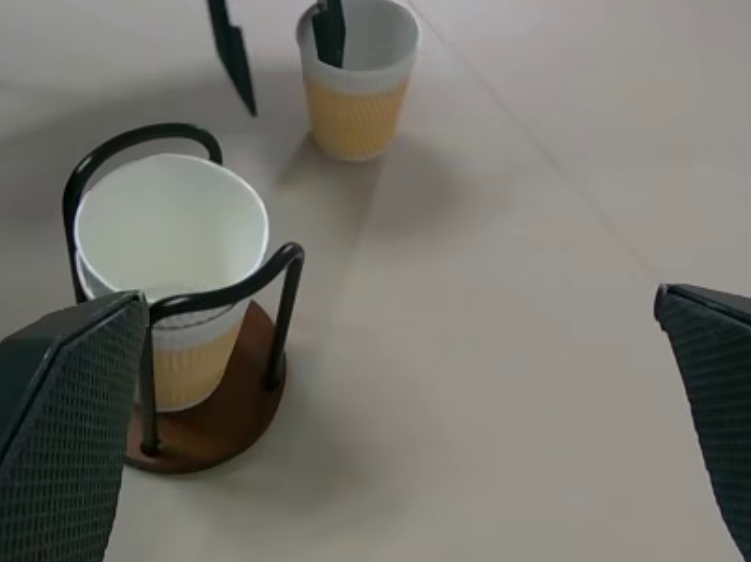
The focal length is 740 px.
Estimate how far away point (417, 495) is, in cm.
35.1
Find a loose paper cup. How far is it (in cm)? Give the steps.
Pixel: (357, 88)
Endpoints: (303, 77), (410, 77)
Size in the image = 410 - 303 = 107 px
Physical size ≈ 6.3 cm
Distance from the camera = focal length × physical size / size in the image = 740 × 6.3 / 107 = 43.6 cm
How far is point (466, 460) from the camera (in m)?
0.368
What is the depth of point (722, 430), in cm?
8.8
